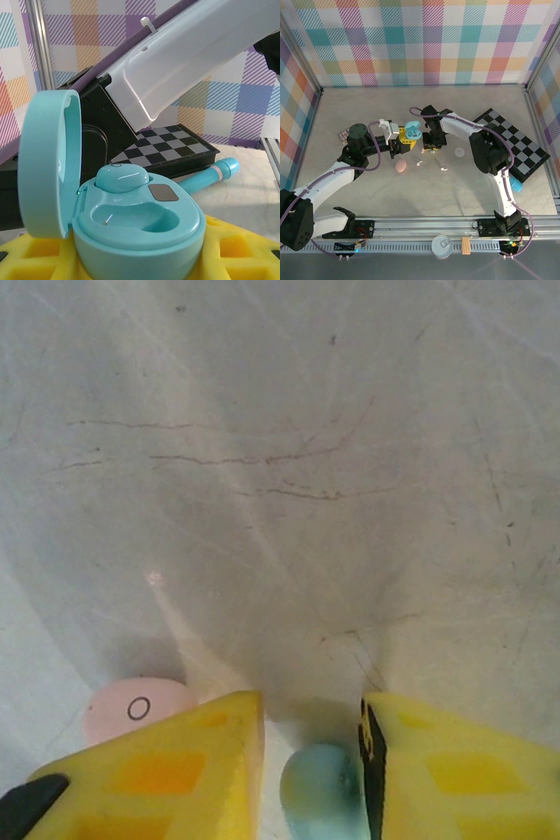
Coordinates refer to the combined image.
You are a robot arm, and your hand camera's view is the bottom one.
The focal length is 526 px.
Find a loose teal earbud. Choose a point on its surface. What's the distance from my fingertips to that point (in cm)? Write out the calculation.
Where the fingertips would meet: at (314, 719), depth: about 9.3 cm
Loose teal earbud: at (320, 793), depth: about 8.9 cm
Ahead = object depth - fingertip depth = 8.9 - 9.3 = -0.4 cm
Right of the fingertips: about 0.1 cm
Down from the fingertips: about 1.1 cm
Straight-line distance = sqrt(ahead^2 + right^2 + down^2) = sqrt((-0.4)^2 + 0.1^2 + 1.1^2) = 1.2 cm
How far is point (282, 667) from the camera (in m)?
0.09
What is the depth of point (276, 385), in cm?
7.2
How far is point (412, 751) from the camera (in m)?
0.07
